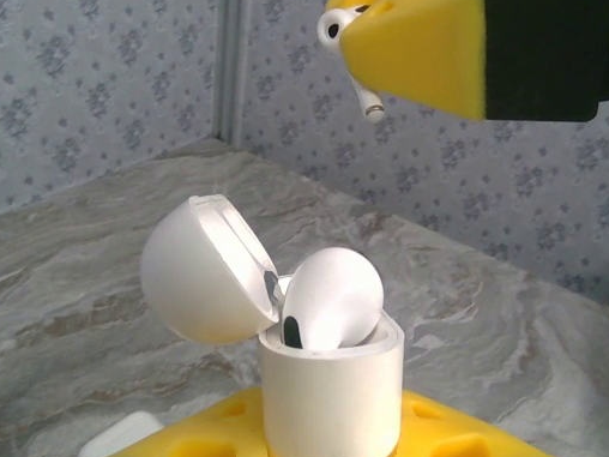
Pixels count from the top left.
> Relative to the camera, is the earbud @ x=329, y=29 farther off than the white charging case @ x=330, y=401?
yes
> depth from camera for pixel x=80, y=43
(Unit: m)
0.610 m
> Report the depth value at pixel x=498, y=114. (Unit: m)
0.121 m
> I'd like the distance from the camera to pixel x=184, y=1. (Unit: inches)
28.6 in
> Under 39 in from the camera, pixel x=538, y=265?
yes
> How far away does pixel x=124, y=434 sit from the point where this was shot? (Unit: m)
0.338 m
